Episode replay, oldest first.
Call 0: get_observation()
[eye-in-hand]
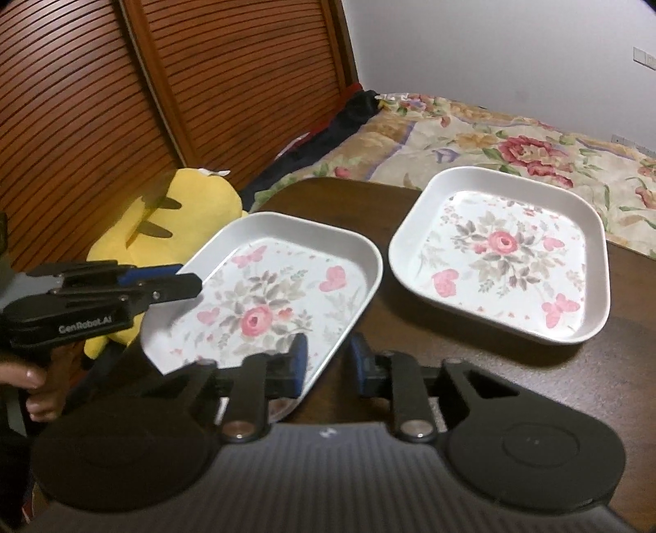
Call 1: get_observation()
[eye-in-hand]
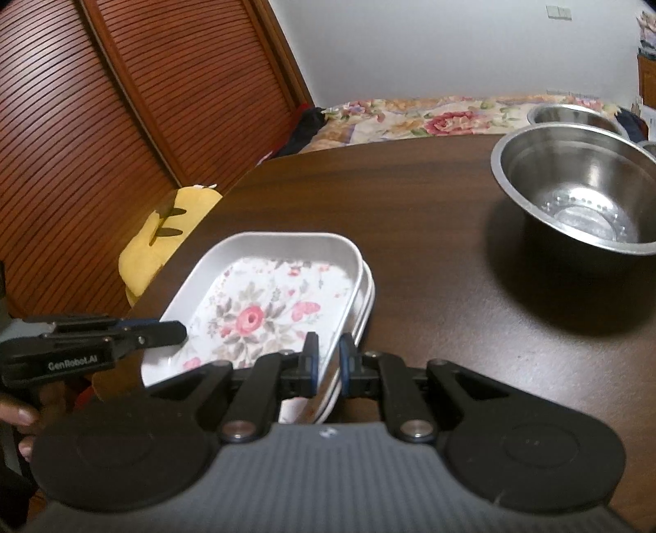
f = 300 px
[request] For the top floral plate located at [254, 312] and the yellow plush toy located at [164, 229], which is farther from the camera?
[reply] The yellow plush toy
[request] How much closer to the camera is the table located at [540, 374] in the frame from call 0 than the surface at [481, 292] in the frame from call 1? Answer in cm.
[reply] 6.6 centimeters
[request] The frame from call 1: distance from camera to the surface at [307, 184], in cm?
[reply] 40.0 centimeters
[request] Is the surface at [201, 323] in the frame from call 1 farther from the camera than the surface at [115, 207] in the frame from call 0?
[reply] No
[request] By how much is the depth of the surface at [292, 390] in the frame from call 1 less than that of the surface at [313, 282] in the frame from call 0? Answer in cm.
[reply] 11.0 centimeters
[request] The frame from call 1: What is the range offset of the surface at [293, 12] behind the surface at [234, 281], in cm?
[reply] 139.6 centimeters
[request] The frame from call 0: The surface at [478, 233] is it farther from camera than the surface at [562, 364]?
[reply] Yes
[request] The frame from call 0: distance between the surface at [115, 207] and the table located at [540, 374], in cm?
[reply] 75.0 centimeters
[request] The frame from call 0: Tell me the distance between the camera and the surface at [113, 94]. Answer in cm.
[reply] 44.5 centimeters
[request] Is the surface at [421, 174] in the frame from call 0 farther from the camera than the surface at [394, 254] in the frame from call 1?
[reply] Yes
